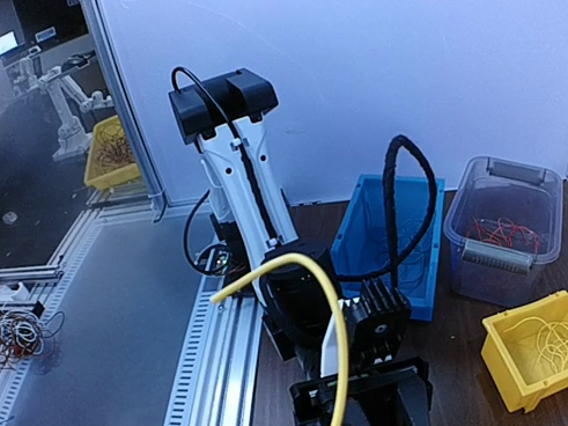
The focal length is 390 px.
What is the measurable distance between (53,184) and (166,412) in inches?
48.65

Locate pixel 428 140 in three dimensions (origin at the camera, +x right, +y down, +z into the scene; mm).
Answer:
(307, -157, 792)

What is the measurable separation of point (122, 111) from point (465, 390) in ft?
2.72

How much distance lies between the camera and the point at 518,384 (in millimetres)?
356

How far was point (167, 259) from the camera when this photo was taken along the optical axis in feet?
2.55

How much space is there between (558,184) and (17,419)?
1.00m

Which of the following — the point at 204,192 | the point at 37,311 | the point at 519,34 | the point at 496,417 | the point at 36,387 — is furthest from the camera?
the point at 204,192

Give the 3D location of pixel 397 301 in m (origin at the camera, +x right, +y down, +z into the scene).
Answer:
(0.061, 0.048, 0.203)

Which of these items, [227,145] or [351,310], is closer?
[351,310]

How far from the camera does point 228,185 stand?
350mm

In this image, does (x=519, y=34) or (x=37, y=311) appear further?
(x=37, y=311)

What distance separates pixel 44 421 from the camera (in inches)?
19.94

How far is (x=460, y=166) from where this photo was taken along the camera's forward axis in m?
0.82

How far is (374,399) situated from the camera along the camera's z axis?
231mm

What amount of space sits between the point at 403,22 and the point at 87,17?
621 millimetres

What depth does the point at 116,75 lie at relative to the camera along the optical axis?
2.452 feet

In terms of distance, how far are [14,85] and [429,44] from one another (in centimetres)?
133.8

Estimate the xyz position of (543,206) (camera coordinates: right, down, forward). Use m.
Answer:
(0.459, -0.016, 0.593)

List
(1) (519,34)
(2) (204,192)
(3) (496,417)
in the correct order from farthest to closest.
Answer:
1. (2) (204,192)
2. (1) (519,34)
3. (3) (496,417)

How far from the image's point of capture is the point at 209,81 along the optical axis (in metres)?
0.38

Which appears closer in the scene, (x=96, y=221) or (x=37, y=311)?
(x=37, y=311)

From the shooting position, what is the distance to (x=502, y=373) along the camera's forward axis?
0.41 meters

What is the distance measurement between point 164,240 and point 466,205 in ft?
2.02
